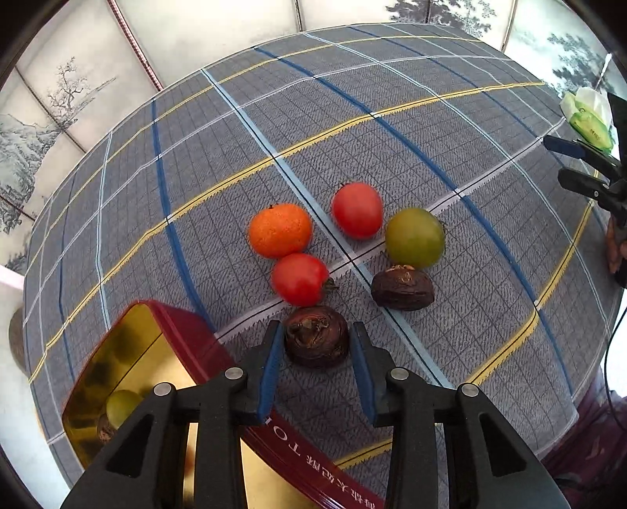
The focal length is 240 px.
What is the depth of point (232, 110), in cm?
21.9
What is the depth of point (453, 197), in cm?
15.6
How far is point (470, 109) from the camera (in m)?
0.194
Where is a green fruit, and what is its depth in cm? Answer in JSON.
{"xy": [414, 235], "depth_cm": 11.8}
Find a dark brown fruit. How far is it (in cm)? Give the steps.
Position in the image: (316, 333)
Edge pixels: (314, 306), (318, 368)
Apparent size = sqrt((318 - 314)**2 + (368 - 306)**2) = 62 px
Actual size ~ 3.2 cm
Distance from the camera = focal length * actual size / apparent size = 240 * 3.2 / 62 = 12.4 cm
